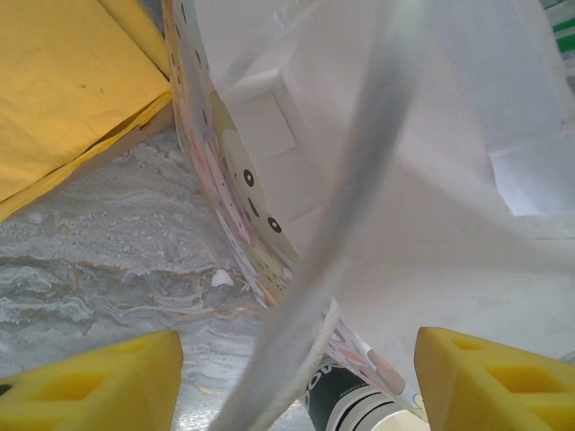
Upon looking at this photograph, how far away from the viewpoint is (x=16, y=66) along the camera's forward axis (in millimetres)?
274

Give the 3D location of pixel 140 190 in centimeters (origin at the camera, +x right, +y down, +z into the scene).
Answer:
(-14.9, -2.5, 34.7)

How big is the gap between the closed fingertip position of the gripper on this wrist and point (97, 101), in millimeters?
283

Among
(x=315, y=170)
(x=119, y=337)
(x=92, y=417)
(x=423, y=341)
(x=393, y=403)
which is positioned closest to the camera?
(x=92, y=417)

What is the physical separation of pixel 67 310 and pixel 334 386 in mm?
257

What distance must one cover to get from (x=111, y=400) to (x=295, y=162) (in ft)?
1.117

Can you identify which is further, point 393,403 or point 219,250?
point 219,250

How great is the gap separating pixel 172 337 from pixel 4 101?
0.291m

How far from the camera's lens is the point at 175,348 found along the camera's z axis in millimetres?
90

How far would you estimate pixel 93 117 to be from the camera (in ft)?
0.936

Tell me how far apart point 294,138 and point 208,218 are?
126 millimetres

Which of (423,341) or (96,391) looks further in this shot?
(423,341)

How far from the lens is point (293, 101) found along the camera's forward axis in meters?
0.376

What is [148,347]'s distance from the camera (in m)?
0.078

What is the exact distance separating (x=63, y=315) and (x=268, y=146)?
256mm

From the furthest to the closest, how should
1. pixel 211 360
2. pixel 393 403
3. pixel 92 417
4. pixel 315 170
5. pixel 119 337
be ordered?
pixel 315 170, pixel 211 360, pixel 119 337, pixel 393 403, pixel 92 417

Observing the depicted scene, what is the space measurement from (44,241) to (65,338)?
0.092 metres

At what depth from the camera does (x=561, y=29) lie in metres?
0.265

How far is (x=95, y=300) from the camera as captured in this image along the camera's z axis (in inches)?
12.99

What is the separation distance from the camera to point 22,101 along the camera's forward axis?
0.273 meters

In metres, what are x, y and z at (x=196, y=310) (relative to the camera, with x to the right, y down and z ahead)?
(-0.096, 0.095, 0.354)

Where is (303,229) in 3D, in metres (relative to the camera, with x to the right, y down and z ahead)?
(0.012, 0.015, 0.386)

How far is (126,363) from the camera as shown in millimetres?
71

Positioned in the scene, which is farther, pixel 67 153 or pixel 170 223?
pixel 170 223

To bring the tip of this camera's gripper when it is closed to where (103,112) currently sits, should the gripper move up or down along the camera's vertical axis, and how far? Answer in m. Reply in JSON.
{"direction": "up", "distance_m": 0.120}

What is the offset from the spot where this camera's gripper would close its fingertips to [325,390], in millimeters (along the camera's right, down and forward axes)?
(30, 127, 233)

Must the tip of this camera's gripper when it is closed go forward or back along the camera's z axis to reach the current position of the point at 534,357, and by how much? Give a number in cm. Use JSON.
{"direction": "back", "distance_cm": 2.2}
